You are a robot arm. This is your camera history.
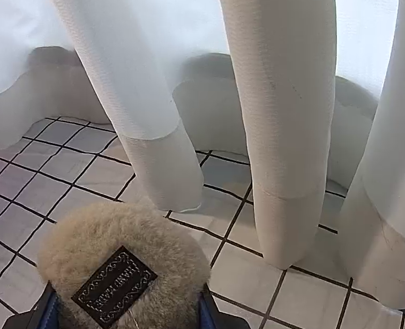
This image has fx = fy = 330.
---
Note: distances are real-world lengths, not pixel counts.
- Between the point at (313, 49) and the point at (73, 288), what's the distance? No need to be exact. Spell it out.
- five inches
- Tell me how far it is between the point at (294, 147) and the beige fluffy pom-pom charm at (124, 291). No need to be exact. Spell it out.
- four inches
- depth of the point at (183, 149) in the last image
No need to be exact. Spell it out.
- eight inches
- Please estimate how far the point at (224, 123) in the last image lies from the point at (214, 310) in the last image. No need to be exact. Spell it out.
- eight inches
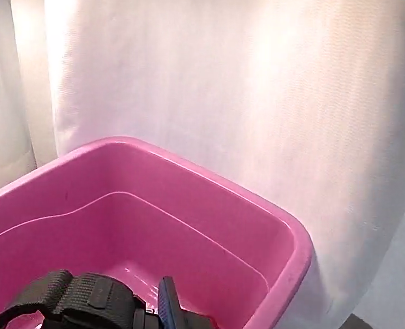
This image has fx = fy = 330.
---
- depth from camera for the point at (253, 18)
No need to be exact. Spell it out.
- ten inches
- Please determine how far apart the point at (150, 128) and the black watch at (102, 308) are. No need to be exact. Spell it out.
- eleven inches
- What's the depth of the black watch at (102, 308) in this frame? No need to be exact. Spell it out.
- three inches
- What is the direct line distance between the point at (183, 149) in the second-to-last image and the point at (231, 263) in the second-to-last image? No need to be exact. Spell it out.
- three inches
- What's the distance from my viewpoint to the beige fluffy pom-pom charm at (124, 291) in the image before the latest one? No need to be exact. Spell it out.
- four inches
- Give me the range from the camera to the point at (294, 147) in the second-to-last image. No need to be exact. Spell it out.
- six inches
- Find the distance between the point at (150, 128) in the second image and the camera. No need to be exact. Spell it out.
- fourteen inches
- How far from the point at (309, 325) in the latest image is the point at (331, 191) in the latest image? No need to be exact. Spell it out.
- five inches
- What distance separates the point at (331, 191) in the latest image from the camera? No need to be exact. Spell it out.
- eight inches
